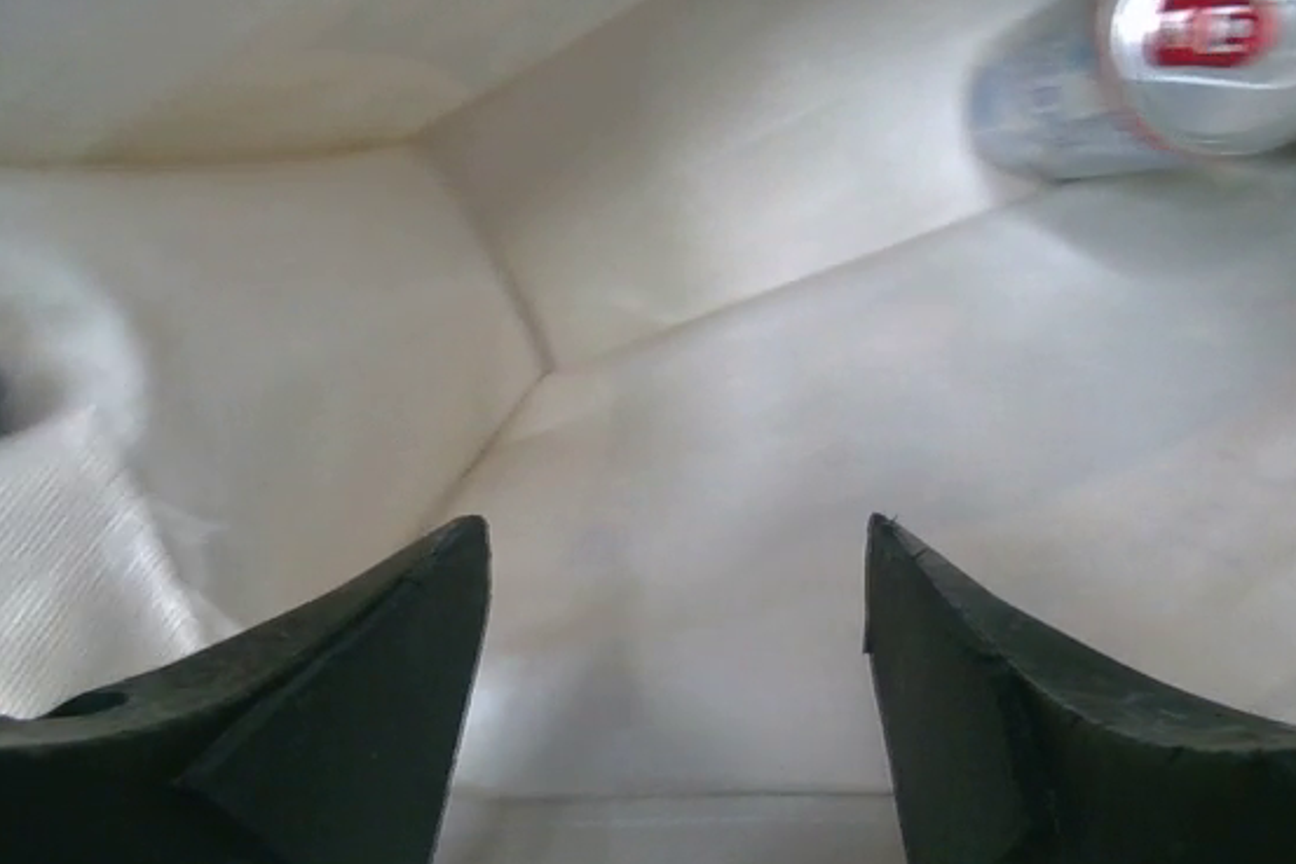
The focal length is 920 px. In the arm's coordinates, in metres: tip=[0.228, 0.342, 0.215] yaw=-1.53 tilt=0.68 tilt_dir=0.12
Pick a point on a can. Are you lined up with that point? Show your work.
Can: pixel (1219, 38)
Going straight down, the gripper lands at: (723, 396)
Gap right in the picture ≈ 0.108 m
Gap up in the picture ≈ 0.088 m
Picture right, in the arm's axes = (cos(yaw), sin(yaw)) = (cos(-1.53), sin(-1.53)) = (0.041, -0.999)
Picture up, in the arm's axes = (-sin(yaw), cos(yaw)) = (0.999, 0.041)
Move = gap right × picture right + gap up × picture up = 0.108 × (0.041, -0.999) + 0.088 × (0.999, 0.041) = (0.092, -0.104) m
Target = tip + move = (0.228, 0.342) + (0.092, -0.104) = (0.320, 0.238) m
Distance to move = √(0.092² + (-0.104)²) = 0.139 m
Lined up (within 0.02 m)? 0.139 ≥ 0.02, so no
